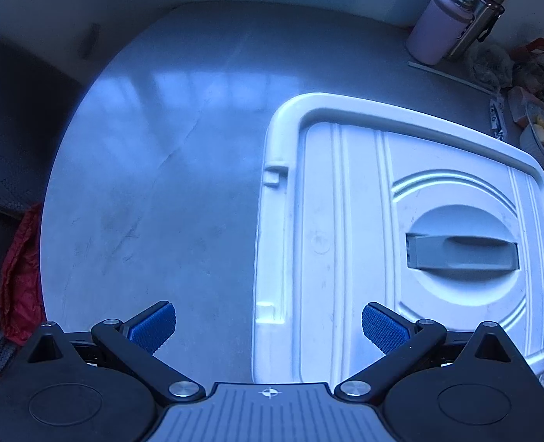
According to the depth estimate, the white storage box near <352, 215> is 18 cm from the camera.
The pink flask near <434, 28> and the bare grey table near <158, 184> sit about 55 cm from each other.
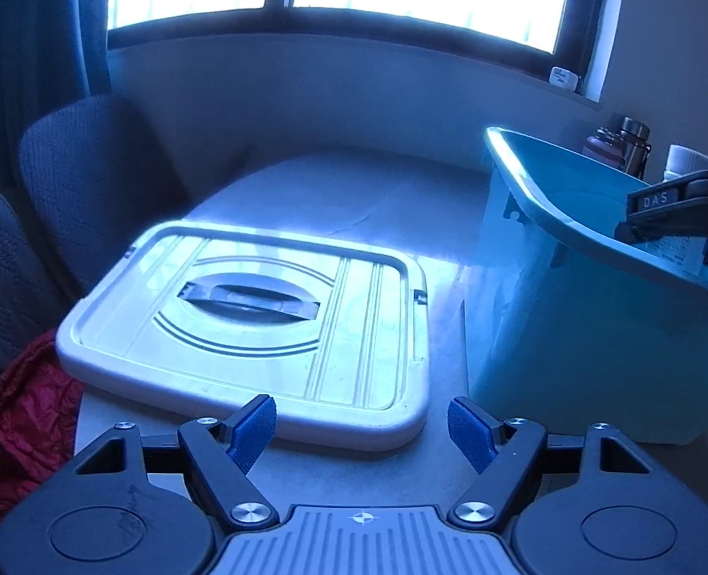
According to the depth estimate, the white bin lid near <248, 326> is 30 cm from the camera.
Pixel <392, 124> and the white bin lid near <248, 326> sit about 59 cm from each other.
